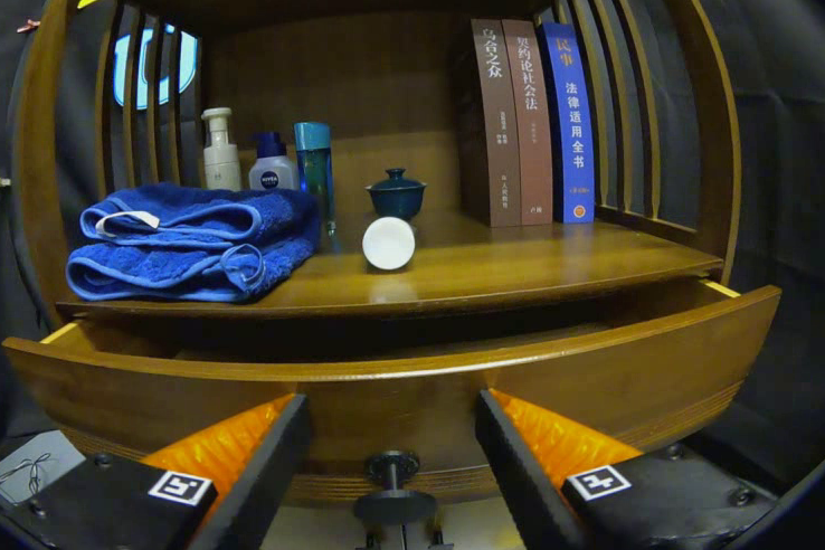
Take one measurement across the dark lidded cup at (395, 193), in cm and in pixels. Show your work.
Physical size ≈ 6.5 cm
Opposite edges: (367, 188), (423, 198)
Size in pixels = √((423 − 367)² + (198 − 188)²) = 57 px
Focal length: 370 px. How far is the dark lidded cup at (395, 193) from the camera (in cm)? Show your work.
Distance from the camera = focal length × physical size ÷ size in pixels = 370 × 6.5 ÷ 57 = 42.2 cm
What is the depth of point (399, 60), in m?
0.459
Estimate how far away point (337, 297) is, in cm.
20.7
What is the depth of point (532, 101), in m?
0.329
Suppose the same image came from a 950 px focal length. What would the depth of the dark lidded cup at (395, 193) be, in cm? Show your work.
Distance from the camera = focal length × physical size ÷ size in pixels = 950 × 6.5 ÷ 57 = 108.3 cm
